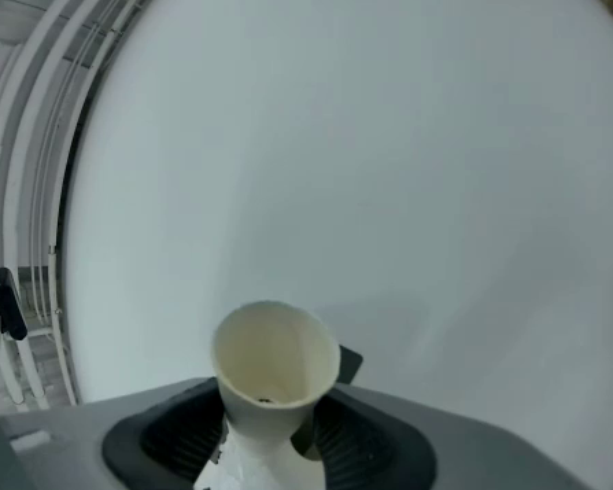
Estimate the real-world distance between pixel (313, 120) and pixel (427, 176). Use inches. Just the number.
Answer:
5.6
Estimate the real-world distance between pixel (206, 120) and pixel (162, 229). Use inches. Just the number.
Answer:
8.3
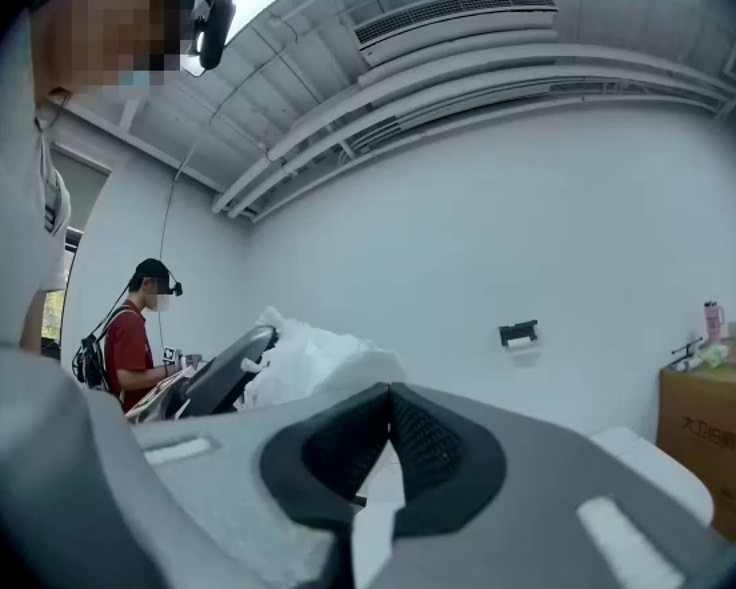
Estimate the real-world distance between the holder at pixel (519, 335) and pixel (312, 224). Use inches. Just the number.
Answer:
68.9
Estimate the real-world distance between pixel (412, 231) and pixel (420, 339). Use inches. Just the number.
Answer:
27.1
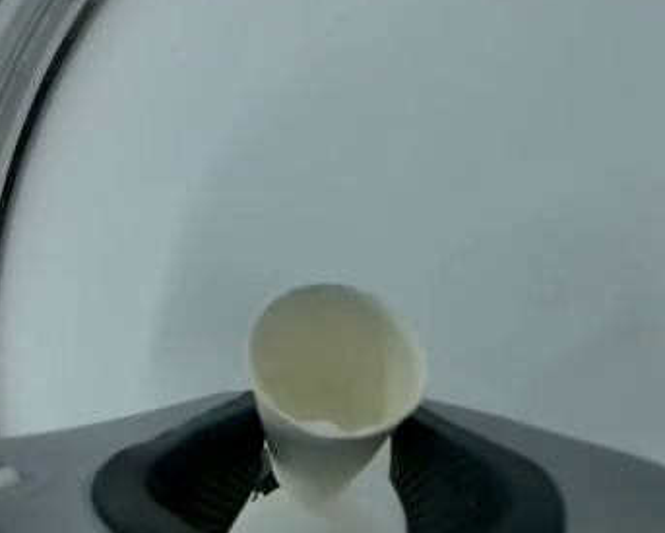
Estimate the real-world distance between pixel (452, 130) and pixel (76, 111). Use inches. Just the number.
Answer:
33.4
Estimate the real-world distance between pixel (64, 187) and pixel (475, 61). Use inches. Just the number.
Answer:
29.2
